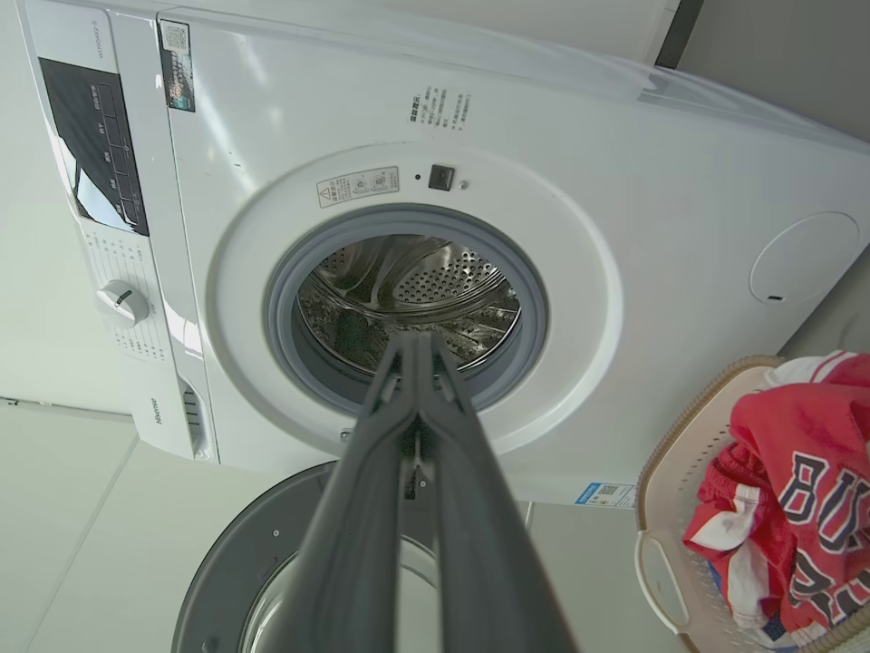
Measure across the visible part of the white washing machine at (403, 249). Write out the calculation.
Physical size ≈ 81.8 cm
Opposite edges: (75, 215), (824, 294)
Size in pixels = sqrt((824 - 75)^2 + (294 - 215)^2) = 753 px
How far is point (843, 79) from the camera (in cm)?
52.5
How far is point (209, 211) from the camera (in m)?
0.43
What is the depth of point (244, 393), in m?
0.60
